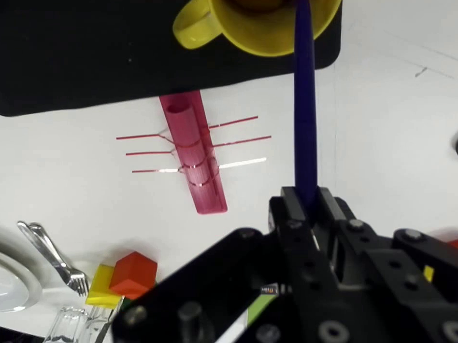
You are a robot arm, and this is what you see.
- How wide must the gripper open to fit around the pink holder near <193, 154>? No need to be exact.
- Approximately 44 mm
